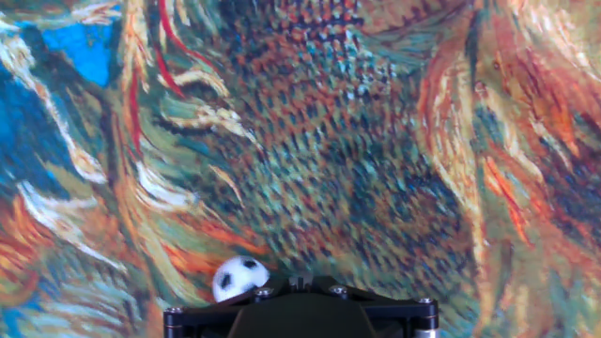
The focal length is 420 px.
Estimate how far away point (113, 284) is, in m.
0.29
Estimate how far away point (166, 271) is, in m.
0.29
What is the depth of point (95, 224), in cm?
29.1
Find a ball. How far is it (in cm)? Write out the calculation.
Pixel: (242, 275)
Endpoints: (212, 285), (263, 265)
Span in pixels = √((263 − 212)² + (285 − 265)²) = 55 px
True span ≈ 3.3 cm
Depth = focal length × true span / span in pixels = 420 × 3.3 / 55 = 25.2 cm
